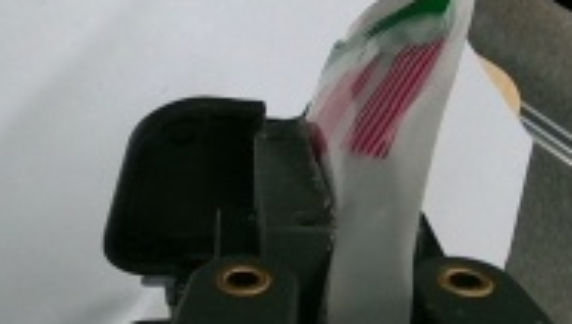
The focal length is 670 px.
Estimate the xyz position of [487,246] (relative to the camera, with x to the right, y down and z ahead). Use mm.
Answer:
(112, 47, 378)

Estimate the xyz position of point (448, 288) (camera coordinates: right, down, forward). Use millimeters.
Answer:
(17, 14, 74)

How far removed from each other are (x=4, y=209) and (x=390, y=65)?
240 mm

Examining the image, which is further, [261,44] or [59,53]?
[261,44]

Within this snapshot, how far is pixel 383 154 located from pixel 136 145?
3.49 inches

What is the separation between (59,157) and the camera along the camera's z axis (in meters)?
0.309

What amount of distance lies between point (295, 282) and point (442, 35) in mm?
38

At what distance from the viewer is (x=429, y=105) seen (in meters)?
0.082

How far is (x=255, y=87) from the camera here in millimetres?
370

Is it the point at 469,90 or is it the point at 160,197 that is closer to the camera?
the point at 160,197

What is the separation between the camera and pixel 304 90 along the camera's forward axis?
380 millimetres

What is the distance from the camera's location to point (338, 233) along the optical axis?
0.280 ft

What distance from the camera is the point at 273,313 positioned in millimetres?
68

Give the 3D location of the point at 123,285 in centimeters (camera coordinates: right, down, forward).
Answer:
(-7.2, 5.5, 29.4)

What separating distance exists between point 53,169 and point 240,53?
12.7cm

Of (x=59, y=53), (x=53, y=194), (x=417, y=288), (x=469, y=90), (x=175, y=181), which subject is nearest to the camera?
(x=417, y=288)

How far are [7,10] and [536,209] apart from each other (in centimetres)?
114.7

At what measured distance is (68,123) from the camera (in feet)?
1.044

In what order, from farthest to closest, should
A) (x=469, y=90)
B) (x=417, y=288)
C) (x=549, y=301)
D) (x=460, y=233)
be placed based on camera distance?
1. (x=549, y=301)
2. (x=469, y=90)
3. (x=460, y=233)
4. (x=417, y=288)

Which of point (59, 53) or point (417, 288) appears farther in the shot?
point (59, 53)

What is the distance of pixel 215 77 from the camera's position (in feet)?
1.190

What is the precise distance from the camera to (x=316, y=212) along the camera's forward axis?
91 millimetres

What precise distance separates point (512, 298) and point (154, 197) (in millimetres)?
119
